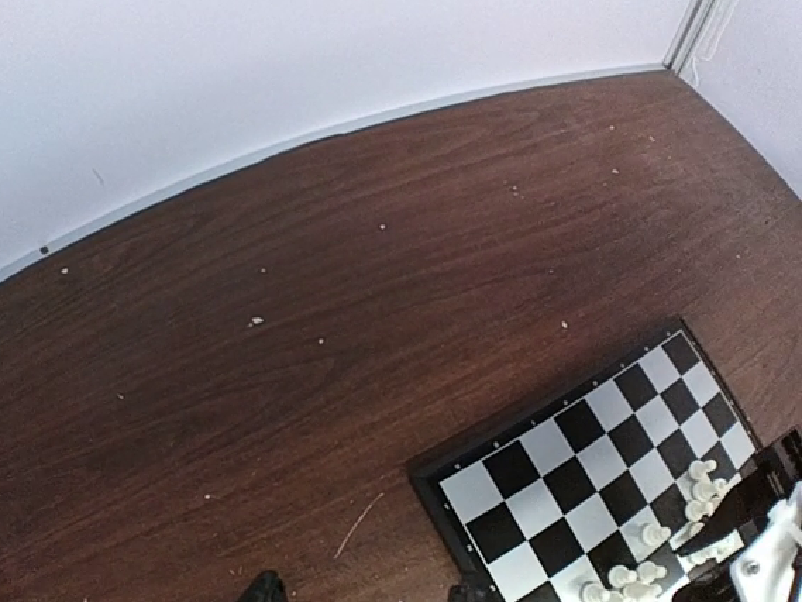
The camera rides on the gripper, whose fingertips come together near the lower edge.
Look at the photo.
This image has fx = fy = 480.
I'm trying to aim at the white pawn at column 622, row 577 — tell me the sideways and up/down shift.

right by 17.4 cm, then down by 16.6 cm

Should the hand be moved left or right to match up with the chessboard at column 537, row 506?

right

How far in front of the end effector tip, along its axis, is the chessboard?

16.2 cm

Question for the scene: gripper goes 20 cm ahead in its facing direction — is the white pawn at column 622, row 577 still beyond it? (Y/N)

N

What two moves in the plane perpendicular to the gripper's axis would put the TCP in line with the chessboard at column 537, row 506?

right by 11.5 cm, then down by 13.2 cm

